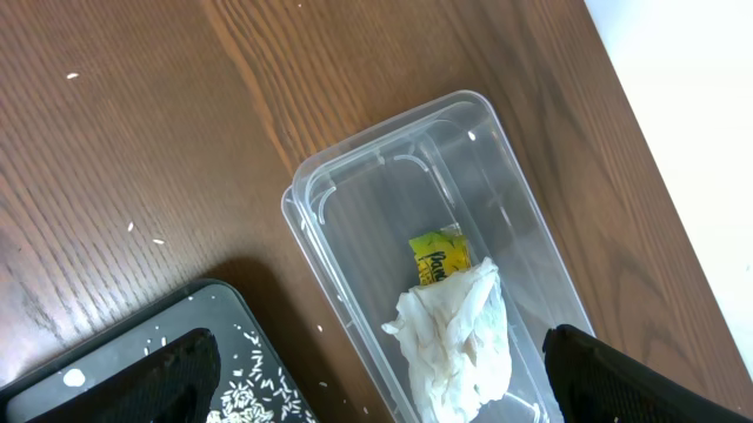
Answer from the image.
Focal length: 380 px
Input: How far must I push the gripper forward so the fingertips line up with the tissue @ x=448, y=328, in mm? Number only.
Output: 157
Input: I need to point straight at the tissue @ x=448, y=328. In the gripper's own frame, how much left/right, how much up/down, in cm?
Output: right: 5.6, down: 14.0
